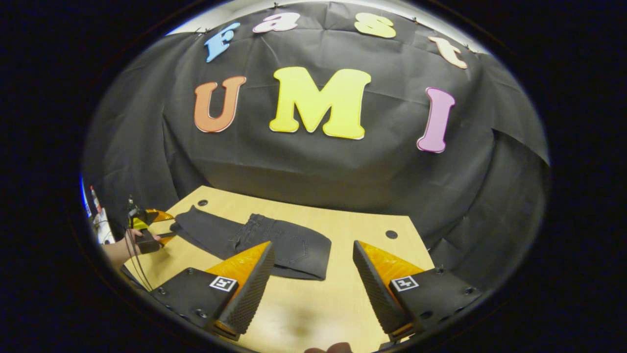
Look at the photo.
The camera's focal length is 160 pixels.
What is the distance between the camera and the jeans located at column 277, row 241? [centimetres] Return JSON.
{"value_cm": 42.1}

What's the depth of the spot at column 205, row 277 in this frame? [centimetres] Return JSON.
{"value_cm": 6.1}

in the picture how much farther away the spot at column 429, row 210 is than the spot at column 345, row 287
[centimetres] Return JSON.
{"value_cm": 30.7}

